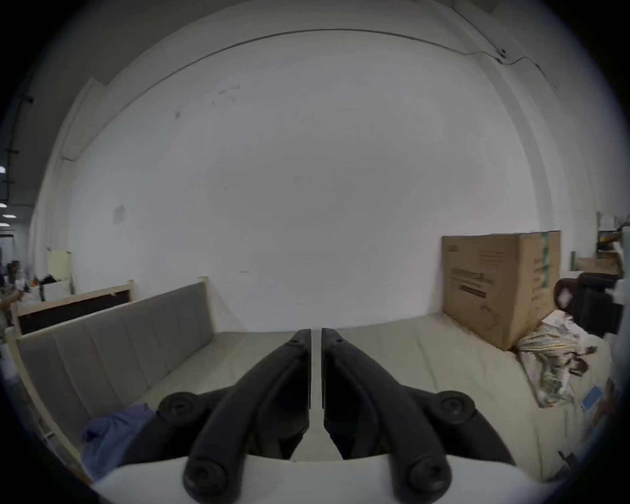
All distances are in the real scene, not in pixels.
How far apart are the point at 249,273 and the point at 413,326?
3.360 ft

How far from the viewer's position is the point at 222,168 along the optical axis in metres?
1.086

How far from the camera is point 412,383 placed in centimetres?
49.8

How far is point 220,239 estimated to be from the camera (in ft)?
3.613

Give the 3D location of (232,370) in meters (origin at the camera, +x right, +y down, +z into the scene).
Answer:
(-0.363, 0.520, 0.678)

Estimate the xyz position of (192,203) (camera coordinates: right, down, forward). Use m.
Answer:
(-0.844, -0.334, 1.101)

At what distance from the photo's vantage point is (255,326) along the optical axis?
1.110m

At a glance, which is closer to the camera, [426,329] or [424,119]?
[426,329]

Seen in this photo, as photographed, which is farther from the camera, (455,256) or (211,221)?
(211,221)

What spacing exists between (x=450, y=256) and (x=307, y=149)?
3.609ft

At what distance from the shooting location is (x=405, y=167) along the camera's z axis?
3.395 ft

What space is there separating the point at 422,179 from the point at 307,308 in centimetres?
108.8

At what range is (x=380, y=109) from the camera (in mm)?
1017

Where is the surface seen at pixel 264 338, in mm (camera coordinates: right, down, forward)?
(-297, 508, 1009)

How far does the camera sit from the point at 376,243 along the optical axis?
107.1cm

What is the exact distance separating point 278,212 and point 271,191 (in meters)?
0.139

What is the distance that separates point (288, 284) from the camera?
3.597 ft

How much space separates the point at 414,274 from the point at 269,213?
3.150ft

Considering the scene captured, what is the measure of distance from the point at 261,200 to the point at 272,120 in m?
0.582

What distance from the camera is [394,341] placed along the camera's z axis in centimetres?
82.5
